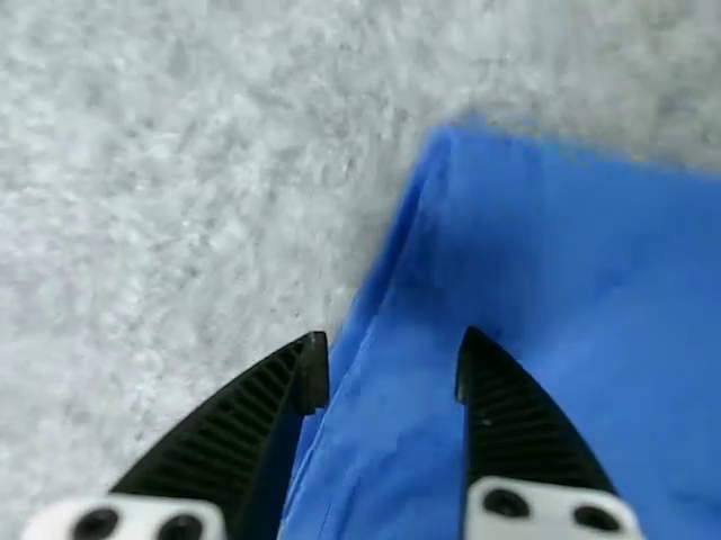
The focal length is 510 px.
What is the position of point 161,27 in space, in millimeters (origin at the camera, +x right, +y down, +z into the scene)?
(-36, -46, 100)

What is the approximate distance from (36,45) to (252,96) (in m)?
0.043

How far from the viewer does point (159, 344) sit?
0.144 meters

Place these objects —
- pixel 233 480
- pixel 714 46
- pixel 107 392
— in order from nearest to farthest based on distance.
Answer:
pixel 233 480 < pixel 714 46 < pixel 107 392

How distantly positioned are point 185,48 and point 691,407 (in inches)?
5.99

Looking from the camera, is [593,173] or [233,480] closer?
[233,480]

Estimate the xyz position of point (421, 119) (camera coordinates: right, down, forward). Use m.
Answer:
(0.016, -0.031, 0.110)

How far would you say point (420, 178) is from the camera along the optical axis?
0.117 metres

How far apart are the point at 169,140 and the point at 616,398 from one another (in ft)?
0.424

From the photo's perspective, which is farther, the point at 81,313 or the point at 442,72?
the point at 81,313

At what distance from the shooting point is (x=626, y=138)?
114mm

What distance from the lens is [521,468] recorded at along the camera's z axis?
0.083 m

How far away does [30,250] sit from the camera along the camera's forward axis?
0.128m

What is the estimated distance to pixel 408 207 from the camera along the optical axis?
12.1 centimetres

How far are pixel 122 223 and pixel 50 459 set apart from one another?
0.100 m

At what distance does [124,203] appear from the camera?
0.121 meters

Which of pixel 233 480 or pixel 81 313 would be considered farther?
pixel 81 313

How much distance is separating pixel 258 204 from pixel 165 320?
45mm

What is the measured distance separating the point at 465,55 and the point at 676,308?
0.084 meters

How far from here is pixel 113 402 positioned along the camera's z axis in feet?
0.514

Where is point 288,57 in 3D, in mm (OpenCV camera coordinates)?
(-12, -41, 103)

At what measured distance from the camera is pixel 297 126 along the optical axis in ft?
0.363

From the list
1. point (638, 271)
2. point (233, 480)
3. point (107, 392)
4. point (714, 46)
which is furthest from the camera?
point (107, 392)
